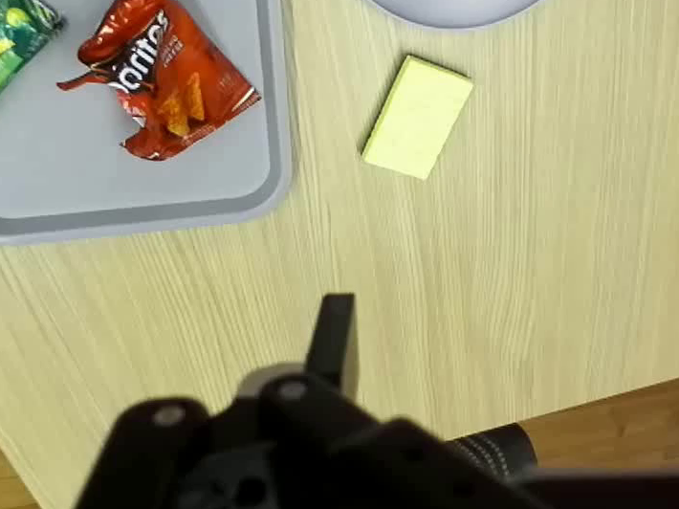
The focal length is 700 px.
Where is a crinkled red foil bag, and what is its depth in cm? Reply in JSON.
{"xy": [150, 55], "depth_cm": 52.0}
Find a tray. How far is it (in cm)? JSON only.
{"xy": [31, 180], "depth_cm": 61.9}
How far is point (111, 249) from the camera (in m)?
0.679
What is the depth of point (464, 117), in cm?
69.6
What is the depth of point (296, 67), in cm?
62.5
